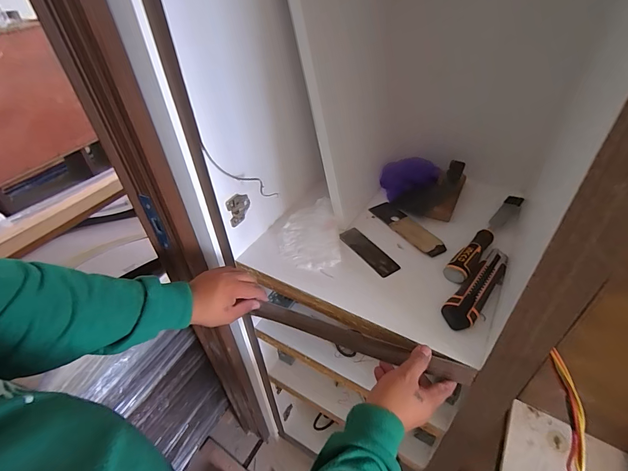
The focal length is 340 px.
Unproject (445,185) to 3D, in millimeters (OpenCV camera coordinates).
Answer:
(277, -106, 704)

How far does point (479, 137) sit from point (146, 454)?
0.792 m

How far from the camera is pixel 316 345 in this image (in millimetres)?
715

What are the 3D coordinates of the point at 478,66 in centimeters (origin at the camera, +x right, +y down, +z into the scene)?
(30.7, -31.5, 62.7)

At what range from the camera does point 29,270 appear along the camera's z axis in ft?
1.210

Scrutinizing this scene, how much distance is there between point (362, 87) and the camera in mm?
596

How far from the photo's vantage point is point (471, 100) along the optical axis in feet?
2.230

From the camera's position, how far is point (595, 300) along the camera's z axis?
0.390m

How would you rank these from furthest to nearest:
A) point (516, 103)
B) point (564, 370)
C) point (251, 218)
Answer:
point (516, 103) → point (251, 218) → point (564, 370)

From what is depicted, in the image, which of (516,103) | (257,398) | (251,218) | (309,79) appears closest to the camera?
(309,79)

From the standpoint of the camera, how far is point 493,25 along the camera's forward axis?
0.567 metres

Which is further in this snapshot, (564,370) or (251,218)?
(251,218)

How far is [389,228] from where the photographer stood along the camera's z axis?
2.149 ft

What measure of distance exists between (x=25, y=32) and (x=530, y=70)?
262.6 cm

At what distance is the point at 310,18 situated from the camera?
1.470 feet

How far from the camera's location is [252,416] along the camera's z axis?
108.8 cm

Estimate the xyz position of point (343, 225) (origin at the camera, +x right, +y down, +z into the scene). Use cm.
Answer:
(5.9, -2.1, 66.5)

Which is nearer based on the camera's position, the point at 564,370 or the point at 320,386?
the point at 564,370

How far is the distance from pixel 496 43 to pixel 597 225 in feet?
1.575

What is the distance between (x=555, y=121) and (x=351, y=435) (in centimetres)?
73.0

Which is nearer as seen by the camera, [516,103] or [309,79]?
[309,79]

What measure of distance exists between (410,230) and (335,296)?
213 millimetres

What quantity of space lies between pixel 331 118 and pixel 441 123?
25.0 cm
